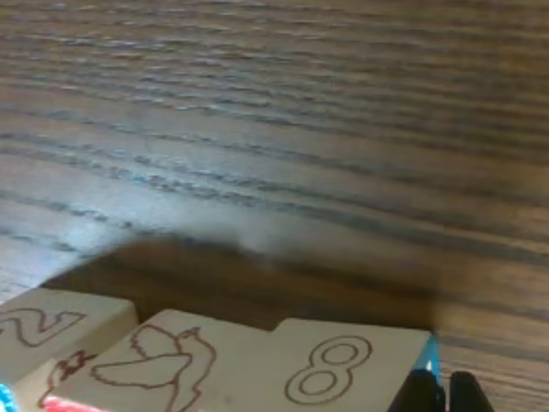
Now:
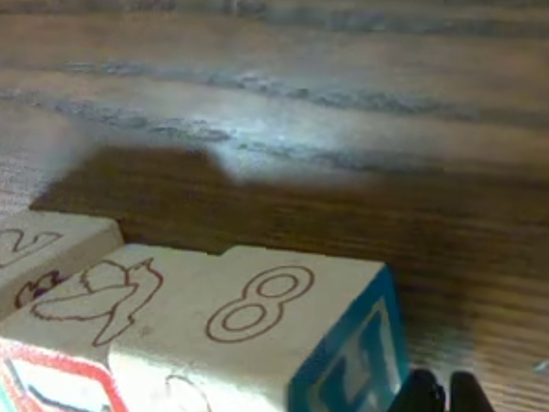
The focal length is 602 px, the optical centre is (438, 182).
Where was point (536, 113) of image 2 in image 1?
[279, 256]
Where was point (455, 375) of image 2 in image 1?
on the gripper
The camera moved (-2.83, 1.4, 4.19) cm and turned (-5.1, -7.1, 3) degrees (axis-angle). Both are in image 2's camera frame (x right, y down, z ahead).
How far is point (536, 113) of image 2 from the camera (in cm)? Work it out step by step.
In image 1: (279, 256)
Lens distortion: small
Corrected for the turn = (279, 256) rotated by (5.1, 7.1, -3) degrees = (360, 207)
Shift in x = 360 - 536 = -176 px
Pixels from centre = 360 - 438 = -78 px
Depth = (focal length × move right - pixels from centre × move ahead) / shift = (602 × (-2.83) - (-78) × 4.19) / (-176) = (-1703.66 - (-326.82)) / (-176) = -1376.84 / (-176) = 7.8 cm
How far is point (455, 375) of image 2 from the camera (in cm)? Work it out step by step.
In image 1: it moves with the camera, so can't triangulate
Estimated depth ≈ 8.9 cm
